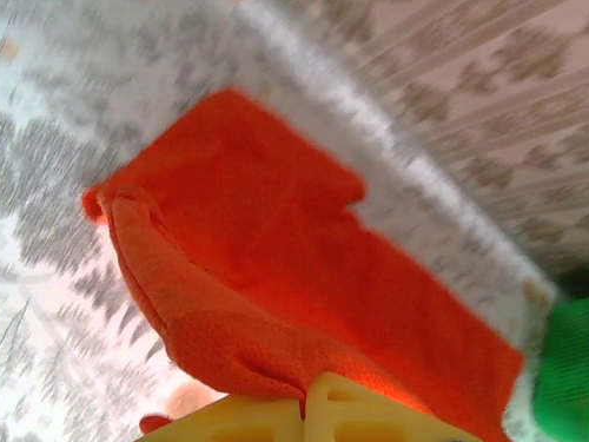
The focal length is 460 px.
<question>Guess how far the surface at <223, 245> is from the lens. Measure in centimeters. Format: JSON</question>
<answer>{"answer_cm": 39.4}</answer>
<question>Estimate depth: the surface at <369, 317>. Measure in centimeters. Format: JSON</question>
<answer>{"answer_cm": 47.4}</answer>
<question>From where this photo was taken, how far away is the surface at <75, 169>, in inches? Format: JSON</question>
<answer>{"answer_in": 13.9}</answer>
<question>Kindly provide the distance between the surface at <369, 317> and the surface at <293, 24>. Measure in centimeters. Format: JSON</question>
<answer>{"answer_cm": 32.3}</answer>
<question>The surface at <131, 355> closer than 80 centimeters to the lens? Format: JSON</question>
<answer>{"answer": true}</answer>
